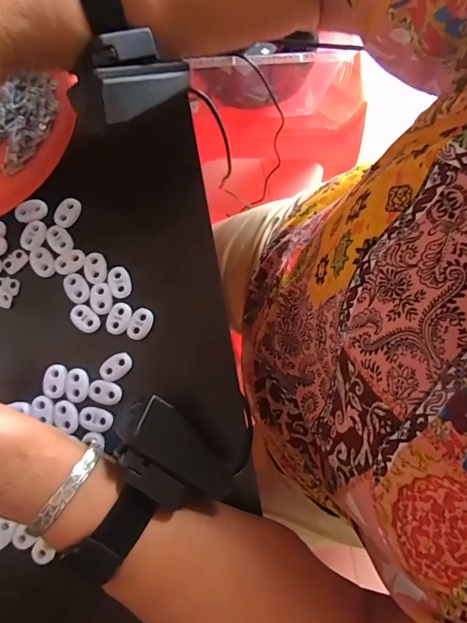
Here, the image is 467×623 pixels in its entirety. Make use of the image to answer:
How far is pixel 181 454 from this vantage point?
0.779 feet

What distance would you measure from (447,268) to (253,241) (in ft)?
1.18

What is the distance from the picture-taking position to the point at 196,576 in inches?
9.15

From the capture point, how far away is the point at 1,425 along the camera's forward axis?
20.7cm

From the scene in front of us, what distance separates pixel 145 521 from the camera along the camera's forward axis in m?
0.22

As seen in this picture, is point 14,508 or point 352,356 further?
point 352,356

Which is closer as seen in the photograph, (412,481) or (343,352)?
(412,481)

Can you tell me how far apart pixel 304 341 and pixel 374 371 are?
0.357 feet

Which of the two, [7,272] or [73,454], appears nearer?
[73,454]

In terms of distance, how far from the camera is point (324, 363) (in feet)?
1.02

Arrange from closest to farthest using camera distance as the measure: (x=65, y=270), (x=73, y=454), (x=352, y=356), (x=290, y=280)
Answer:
1. (x=73, y=454)
2. (x=352, y=356)
3. (x=65, y=270)
4. (x=290, y=280)

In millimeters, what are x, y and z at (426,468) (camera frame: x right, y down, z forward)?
(89, 73, 202)

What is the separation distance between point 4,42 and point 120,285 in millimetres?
155

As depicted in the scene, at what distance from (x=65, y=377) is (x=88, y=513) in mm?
111

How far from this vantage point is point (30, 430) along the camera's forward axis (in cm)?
21.7

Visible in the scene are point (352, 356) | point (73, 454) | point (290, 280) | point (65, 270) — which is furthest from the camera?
point (290, 280)

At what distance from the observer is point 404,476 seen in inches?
8.50

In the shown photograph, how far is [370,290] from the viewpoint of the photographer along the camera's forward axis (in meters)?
0.24

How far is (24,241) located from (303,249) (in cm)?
21.8

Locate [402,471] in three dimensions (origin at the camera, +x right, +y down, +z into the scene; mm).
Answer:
(84, 79, 217)

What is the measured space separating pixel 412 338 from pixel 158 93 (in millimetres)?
194

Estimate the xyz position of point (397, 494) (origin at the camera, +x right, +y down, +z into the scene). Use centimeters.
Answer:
(8.3, 9.2, 21.9)

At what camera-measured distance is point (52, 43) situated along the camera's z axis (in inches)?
8.68
